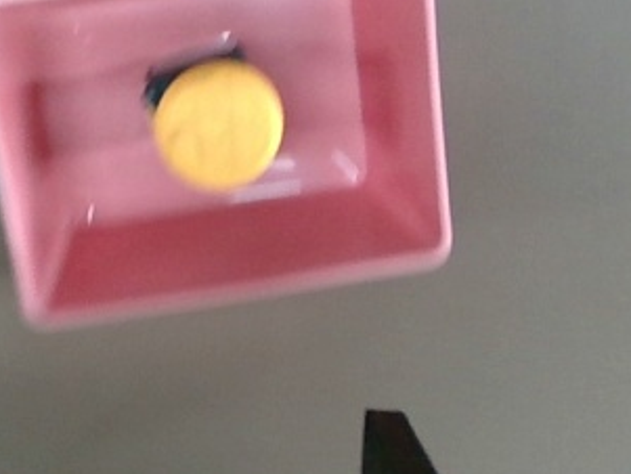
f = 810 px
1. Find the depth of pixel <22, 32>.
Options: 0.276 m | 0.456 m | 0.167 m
0.276 m
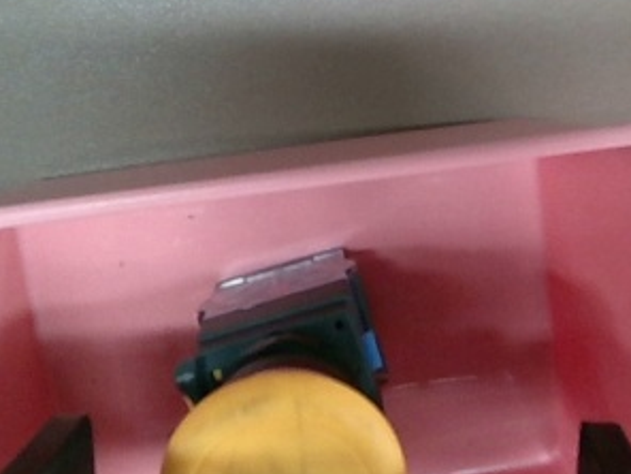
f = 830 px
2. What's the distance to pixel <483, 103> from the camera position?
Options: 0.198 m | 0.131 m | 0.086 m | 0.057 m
0.198 m
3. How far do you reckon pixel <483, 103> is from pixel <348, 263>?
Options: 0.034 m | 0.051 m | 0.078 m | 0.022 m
0.051 m
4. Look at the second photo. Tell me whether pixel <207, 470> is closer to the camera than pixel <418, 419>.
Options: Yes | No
Yes
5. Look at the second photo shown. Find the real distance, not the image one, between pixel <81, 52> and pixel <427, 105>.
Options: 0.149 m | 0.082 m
0.082 m
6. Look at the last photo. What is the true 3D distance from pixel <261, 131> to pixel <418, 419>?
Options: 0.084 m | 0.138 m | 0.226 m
0.084 m
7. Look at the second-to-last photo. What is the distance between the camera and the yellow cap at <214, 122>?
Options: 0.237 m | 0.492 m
0.237 m
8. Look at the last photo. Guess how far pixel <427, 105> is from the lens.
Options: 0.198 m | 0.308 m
0.198 m
